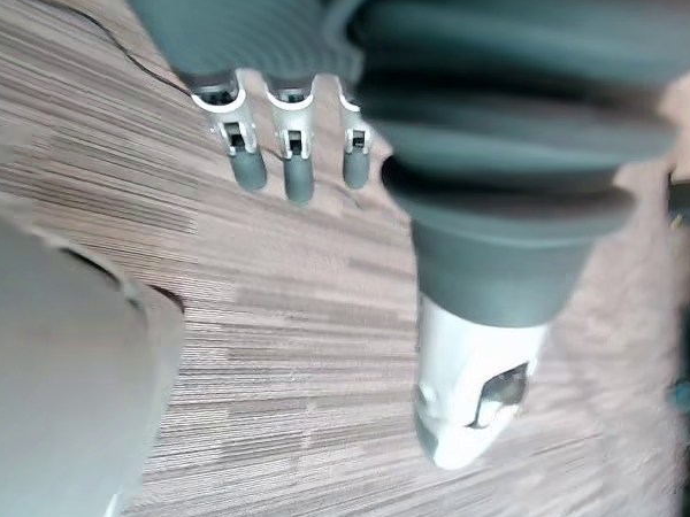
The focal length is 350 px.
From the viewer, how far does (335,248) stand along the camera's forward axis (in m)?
0.68

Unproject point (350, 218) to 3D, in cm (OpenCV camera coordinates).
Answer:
(1.0, -8.0, 69.6)

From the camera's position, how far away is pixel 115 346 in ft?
0.55

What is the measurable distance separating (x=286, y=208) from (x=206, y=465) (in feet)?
1.41

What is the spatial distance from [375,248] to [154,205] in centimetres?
40.8

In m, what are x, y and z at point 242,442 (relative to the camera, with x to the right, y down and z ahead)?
(-0.168, 0.301, 0.567)

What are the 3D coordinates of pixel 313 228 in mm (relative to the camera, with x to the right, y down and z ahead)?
(-59, -57, 648)

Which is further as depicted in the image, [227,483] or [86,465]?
[227,483]

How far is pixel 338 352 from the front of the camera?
675 millimetres

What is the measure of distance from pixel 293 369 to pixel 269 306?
12.5cm

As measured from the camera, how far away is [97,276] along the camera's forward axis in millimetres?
195

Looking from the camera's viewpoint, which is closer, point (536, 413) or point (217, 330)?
point (217, 330)

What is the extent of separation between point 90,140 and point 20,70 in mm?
103

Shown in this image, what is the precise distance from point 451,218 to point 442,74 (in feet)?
0.07

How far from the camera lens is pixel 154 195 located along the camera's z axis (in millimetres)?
505

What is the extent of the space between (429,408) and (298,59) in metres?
0.09

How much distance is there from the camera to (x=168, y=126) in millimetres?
518

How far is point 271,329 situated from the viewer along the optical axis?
0.60m

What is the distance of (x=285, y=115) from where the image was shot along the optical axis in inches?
5.69

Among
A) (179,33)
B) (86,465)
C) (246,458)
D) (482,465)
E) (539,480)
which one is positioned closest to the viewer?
(179,33)

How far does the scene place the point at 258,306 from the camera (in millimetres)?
586

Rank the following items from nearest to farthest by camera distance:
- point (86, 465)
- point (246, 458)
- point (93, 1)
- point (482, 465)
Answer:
point (86, 465), point (93, 1), point (246, 458), point (482, 465)

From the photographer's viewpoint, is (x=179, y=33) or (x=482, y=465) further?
(x=482, y=465)
